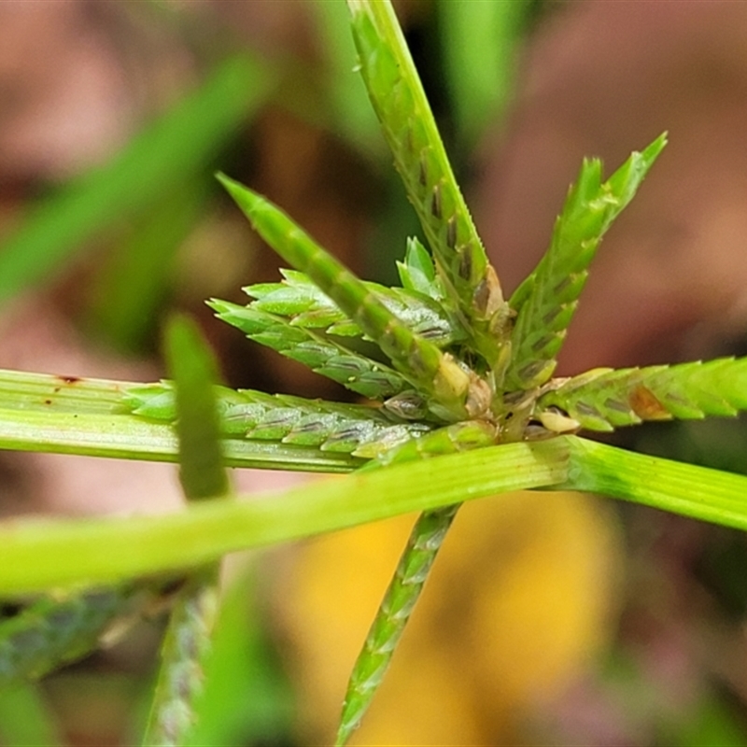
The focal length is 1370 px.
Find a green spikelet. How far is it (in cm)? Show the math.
Location: (406, 570)
Edges: (342, 743), (457, 424)
Apparent span = sqrt((457 - 342)^2 + (743 - 424)^2) = 339 px
Real span: about 1.2 cm
Depth = focal length * real span / apparent span = 1370 * 1.2 / 339 = 4.8 cm
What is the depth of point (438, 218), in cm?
4.6
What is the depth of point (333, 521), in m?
0.040
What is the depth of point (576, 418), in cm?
5.0
